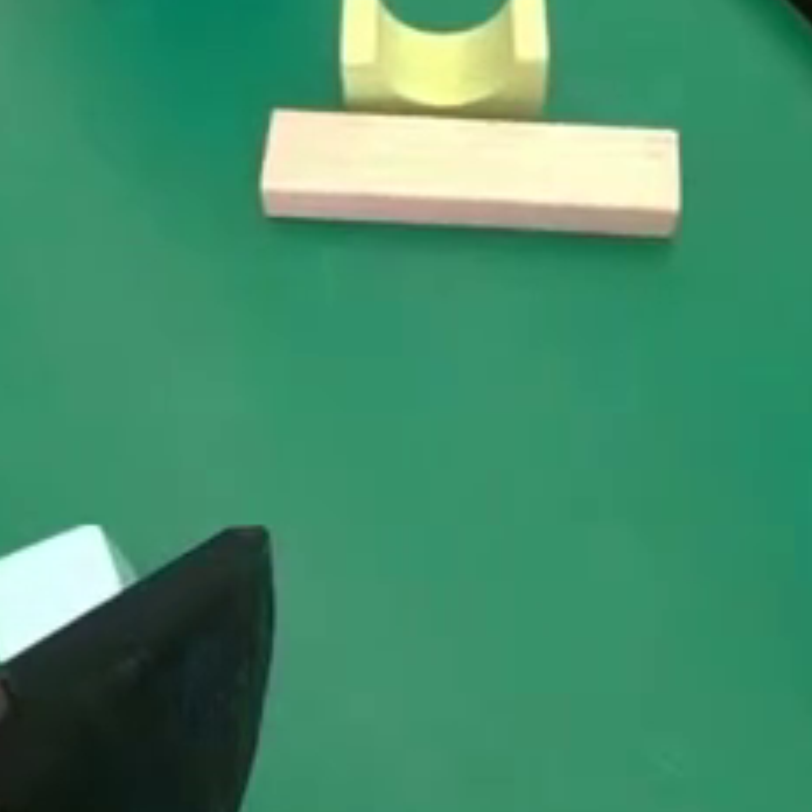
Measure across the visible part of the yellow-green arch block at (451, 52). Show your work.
Physical span: about 6.0 cm
Opposite edges: (341, 52), (547, 52)
Span in pixels = 547 - 341 = 206 px
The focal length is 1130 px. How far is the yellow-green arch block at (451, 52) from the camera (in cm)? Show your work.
Distance = focal length * physical span / span in pixels = 1130 * 6.0 / 206 = 32.9 cm
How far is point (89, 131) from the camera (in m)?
0.348
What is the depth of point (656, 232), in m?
0.330
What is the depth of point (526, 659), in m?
0.274
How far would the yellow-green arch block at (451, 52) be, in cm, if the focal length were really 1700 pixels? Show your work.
Distance = focal length * physical span / span in pixels = 1700 * 6.0 / 206 = 49.5 cm
